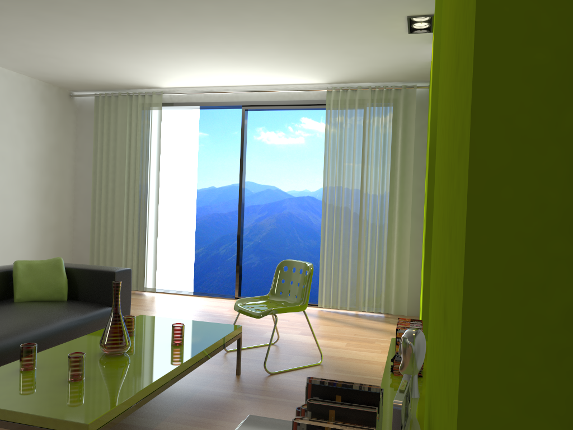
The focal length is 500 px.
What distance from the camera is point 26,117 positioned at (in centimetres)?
596

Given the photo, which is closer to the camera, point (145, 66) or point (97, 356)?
point (97, 356)

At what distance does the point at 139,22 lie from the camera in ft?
13.1

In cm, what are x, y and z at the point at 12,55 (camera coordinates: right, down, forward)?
(-281, -164, 508)

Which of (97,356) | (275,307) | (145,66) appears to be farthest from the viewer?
(145,66)

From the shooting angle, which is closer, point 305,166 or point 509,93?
point 509,93

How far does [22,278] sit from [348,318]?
319 centimetres

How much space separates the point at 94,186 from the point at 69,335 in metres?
3.57

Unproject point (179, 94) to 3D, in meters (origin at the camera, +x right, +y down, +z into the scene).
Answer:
(-1.38, -1.55, 6.41)

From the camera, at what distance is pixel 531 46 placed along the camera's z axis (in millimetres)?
404

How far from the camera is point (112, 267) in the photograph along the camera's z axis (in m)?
4.20

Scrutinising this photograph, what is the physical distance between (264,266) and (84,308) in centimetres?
876

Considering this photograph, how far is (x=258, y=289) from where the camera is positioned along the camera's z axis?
12.5 m

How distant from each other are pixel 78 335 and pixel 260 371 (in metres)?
1.33

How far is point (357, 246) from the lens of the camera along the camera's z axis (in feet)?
18.7

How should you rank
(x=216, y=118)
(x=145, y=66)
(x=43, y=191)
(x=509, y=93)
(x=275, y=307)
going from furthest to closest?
(x=216, y=118)
(x=43, y=191)
(x=145, y=66)
(x=275, y=307)
(x=509, y=93)

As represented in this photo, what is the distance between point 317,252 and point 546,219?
11.9 m

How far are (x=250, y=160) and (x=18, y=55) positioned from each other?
7555mm

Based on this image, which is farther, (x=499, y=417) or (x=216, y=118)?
(x=216, y=118)

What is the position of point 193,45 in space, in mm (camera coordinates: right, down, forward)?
(-849, -1551, 4547)

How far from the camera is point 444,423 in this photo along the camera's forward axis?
580mm

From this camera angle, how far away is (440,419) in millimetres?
661

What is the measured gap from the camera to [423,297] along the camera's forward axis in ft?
10.6
